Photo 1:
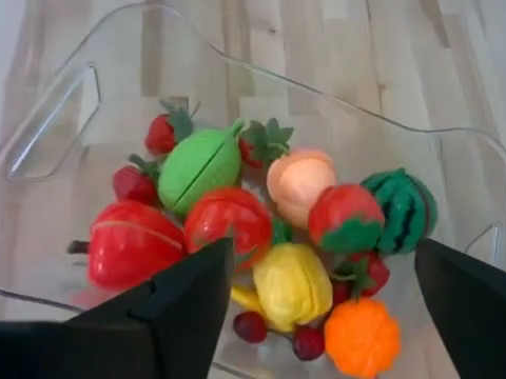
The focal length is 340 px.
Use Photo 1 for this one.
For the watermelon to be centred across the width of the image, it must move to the left.
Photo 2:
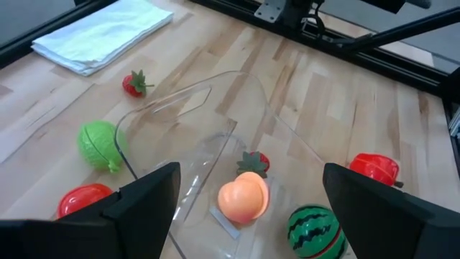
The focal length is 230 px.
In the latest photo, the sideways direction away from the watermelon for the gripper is left.
